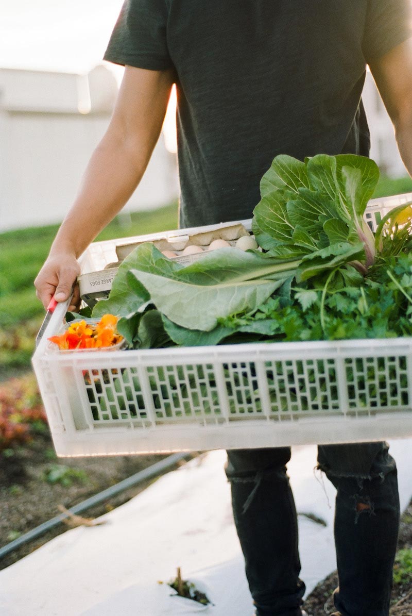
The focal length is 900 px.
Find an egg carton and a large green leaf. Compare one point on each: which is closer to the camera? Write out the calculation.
Egg carton: pixel (164, 243), depth: about 151.0 cm
Large green leaf: pixel (203, 299), depth: about 123.0 cm
Depths: 123.0 < 151.0
Closer: large green leaf
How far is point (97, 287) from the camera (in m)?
1.38
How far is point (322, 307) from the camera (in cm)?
116.1
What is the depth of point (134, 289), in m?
1.27
